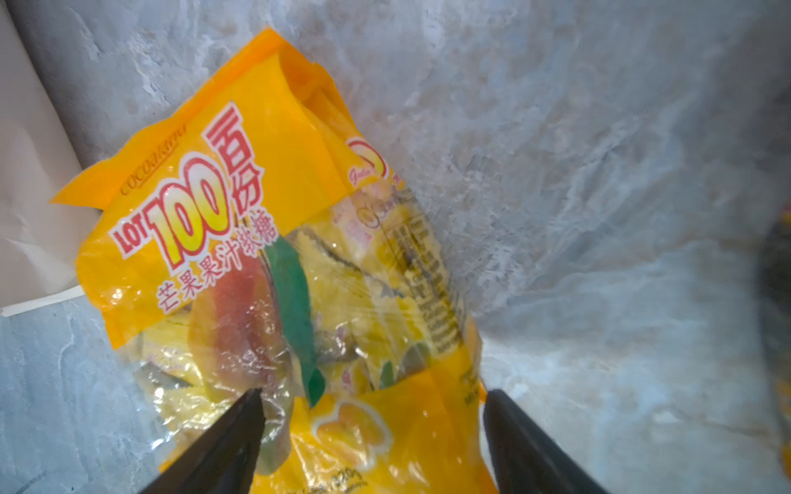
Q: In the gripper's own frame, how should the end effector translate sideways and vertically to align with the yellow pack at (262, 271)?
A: left 3.8 centimeters / up 4.1 centimeters
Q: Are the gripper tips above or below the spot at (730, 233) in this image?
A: below
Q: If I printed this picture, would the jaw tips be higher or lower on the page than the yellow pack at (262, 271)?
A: lower
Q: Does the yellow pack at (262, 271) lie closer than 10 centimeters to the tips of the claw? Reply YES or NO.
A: YES
